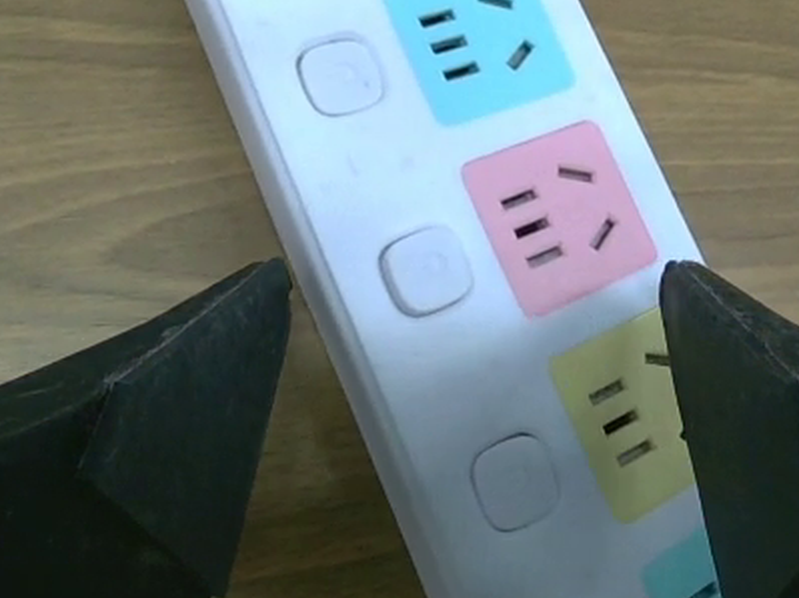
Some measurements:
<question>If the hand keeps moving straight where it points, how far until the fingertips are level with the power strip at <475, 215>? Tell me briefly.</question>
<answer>1.2 cm ahead.</answer>
